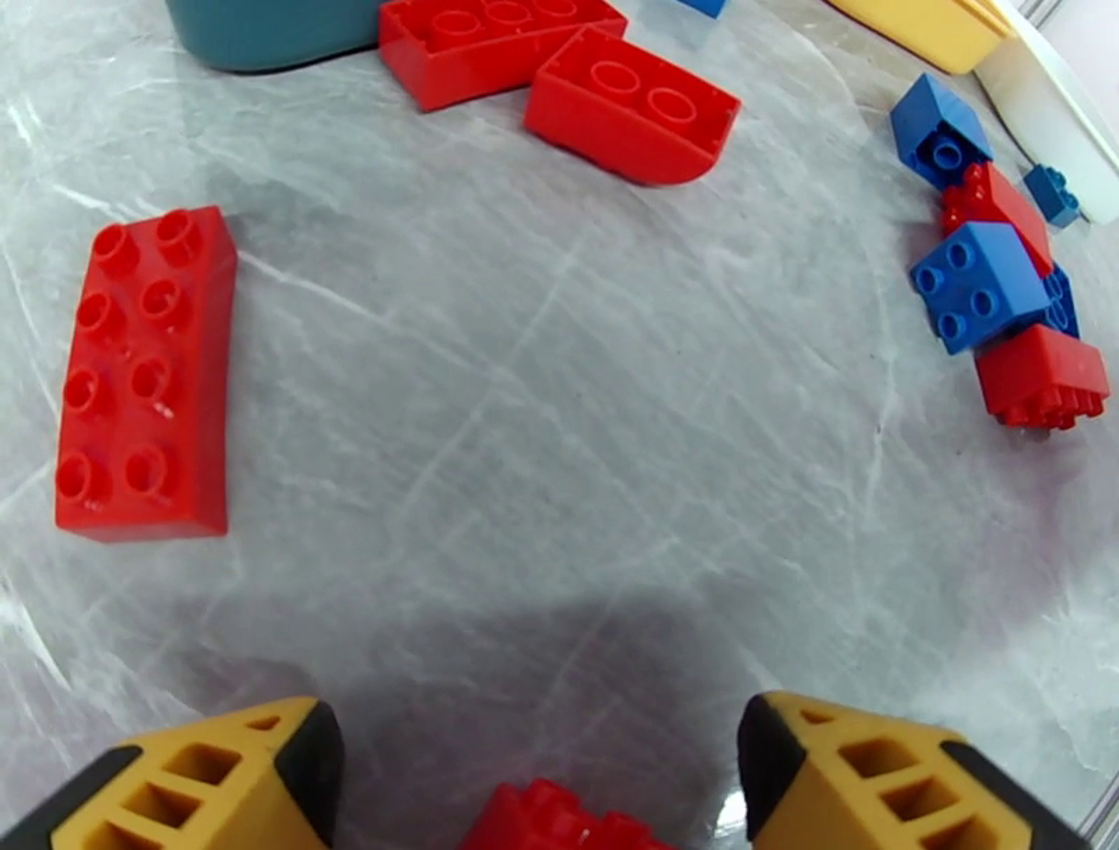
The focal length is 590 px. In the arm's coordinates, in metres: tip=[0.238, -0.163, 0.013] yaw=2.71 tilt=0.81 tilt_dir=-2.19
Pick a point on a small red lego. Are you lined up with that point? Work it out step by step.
Small red lego: pixel (560, 826)
Going straight down, the gripper lands at: (543, 716)
Error right in the image ≈ -0.003 m
Error up in the image ≈ -0.013 m
Image right, in the arm's axes = (cos(yaw), sin(yaw)) = (cos(2.71), sin(2.71)) = (-0.908, 0.418)
Image up, in the arm's axes = (-sin(yaw), cos(yaw)) = (-0.418, -0.908)
Move = error right × image right + error up × image up = -0.003 × (-0.908, 0.418) + (-0.013) × (-0.418, -0.908) = (0.008, 0.011) m
New position = tip + move = (0.238, -0.163) + (0.008, 0.011) = (0.246, -0.152) m
Length of the move = √(0.008² + 0.011²) = 0.014 m
Lined up (within 0.02 m)? 0.014 < 0.02, so yes
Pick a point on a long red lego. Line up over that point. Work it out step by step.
Long red lego: pixel (146, 375)
Going straight down, the gripper lands at: (543, 716)
Error right in the image ≈ -0.075 m
Error up in the image ≈ 0.055 m
Image right, in the arm's axes = (cos(yaw), sin(yaw)) = (cos(2.71), sin(2.71)) = (-0.908, 0.418)
Image up, in the arm's axes = (-sin(yaw), cos(yaw)) = (-0.418, -0.908)
Move = error right × image right + error up × image up = -0.075 × (-0.908, 0.418) + 0.055 × (-0.418, -0.908) = (0.045, -0.081) m
New position = tip + move = (0.238, -0.163) + (0.045, -0.081) = (0.283, -0.244) m
Length of the move = √(0.045² + (-0.081)²) = 0.093 m
Lined up already (within 0.02 m)? 0.093 ≥ 0.02, so no
